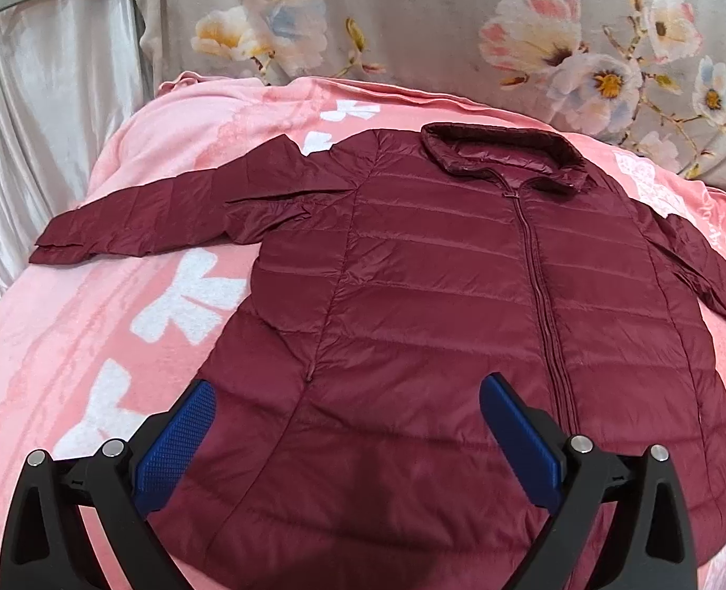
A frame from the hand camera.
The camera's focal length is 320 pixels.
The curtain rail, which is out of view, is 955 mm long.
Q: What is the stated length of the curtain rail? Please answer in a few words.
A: It is 955 mm.
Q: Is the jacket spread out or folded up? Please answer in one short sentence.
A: The jacket is spread out.
Q: How far is the spot at pixel (309, 366) from the dark red quilted jacket at (451, 309)?
A: around 112 mm
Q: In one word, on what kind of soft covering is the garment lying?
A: Blanket
Q: Tell me the distance from the viewpoint to the dark red quilted jacket at (451, 309).
A: around 238 mm
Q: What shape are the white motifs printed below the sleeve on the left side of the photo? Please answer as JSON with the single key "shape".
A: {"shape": "bow"}
Q: quick q: the spot at pixel (100, 133) under 200 mm from the cam? (yes/no)
A: no
